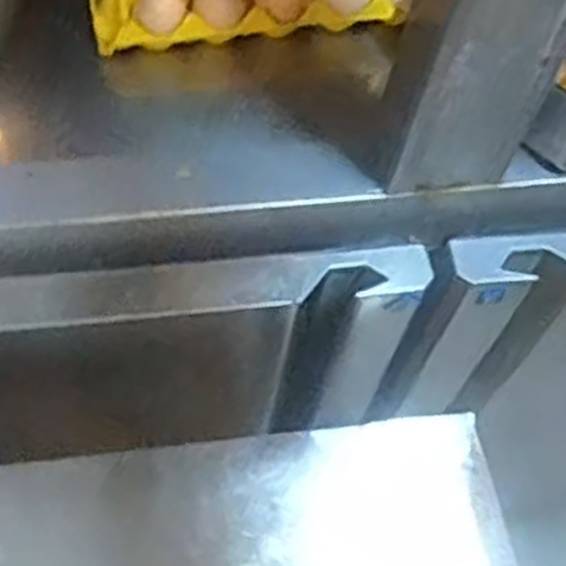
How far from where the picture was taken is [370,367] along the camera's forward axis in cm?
72.8

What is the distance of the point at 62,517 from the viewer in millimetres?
674

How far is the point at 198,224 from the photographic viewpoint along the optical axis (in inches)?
26.34

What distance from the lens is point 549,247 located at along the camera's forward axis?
73.5 centimetres

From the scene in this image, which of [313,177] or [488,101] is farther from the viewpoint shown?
[313,177]

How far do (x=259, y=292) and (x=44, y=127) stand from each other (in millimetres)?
206

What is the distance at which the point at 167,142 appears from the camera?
2.382ft

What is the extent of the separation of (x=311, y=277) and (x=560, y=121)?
20.7cm

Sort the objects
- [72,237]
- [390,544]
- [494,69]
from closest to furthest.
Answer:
[494,69] < [72,237] < [390,544]

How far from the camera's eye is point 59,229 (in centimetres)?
65.4

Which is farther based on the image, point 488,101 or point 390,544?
point 390,544

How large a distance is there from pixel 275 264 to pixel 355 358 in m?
0.098

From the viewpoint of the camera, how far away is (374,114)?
77.5cm

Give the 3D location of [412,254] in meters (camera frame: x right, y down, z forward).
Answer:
(0.096, -0.022, 0.712)

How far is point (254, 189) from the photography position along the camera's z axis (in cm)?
68.5

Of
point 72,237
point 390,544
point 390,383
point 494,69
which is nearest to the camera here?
point 494,69

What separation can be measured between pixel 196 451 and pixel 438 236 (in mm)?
247

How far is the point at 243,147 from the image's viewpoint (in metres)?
0.717

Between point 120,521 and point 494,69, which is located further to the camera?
point 120,521

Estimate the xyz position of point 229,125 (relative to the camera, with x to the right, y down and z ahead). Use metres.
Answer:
(-0.042, -0.125, 0.737)

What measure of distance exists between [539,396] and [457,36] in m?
1.014

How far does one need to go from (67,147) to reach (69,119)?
3.3 cm

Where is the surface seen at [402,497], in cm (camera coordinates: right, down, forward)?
(10.6, 19.1, 85.2)
